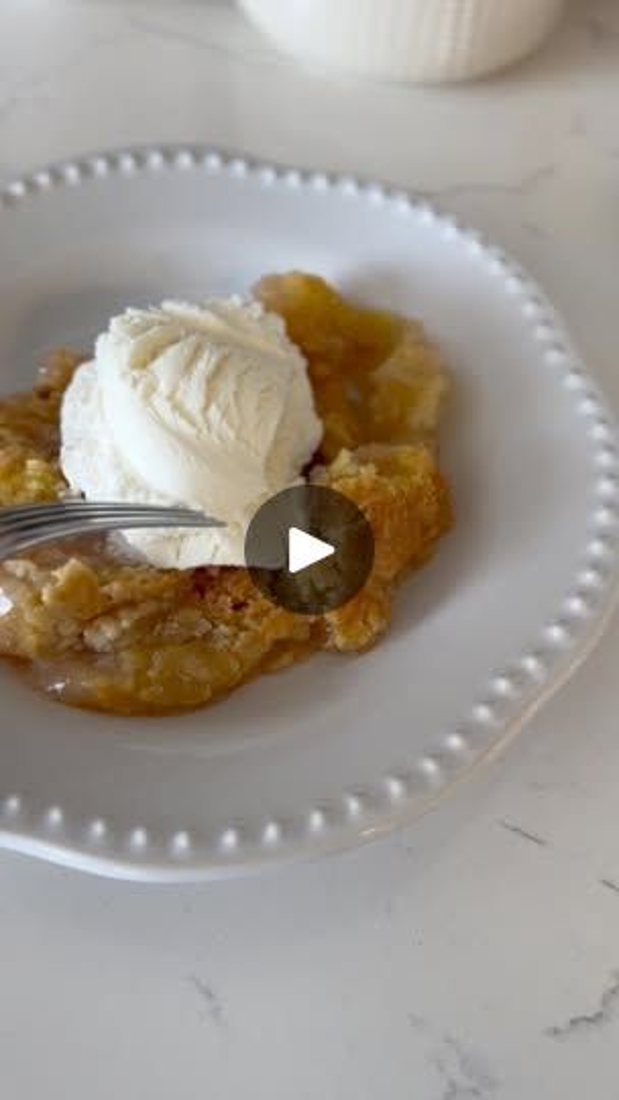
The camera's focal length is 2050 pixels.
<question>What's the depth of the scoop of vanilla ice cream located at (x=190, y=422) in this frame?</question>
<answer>Around 462mm.</answer>
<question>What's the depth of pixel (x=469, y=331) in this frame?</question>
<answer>Around 501mm.</answer>
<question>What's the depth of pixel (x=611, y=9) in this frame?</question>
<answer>Around 615mm.</answer>
